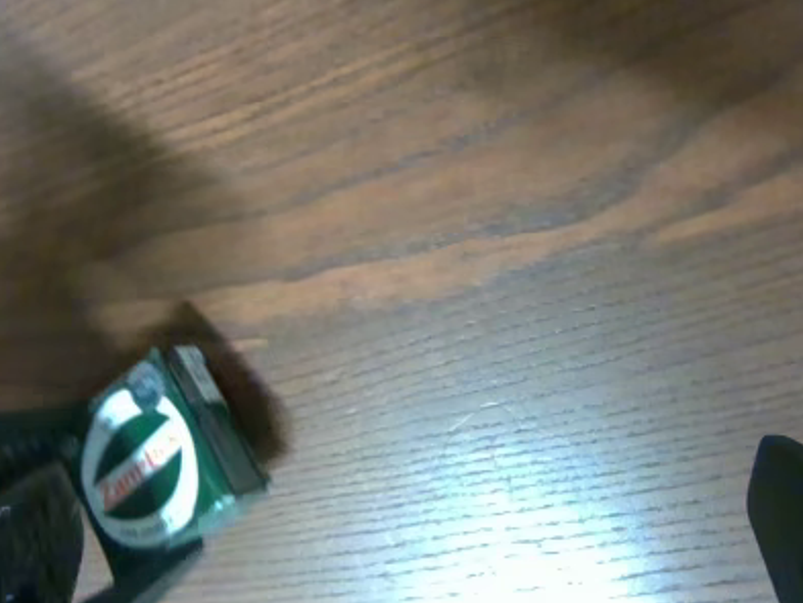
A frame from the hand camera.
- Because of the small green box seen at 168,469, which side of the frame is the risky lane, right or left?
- left
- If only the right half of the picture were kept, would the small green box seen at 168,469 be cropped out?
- yes
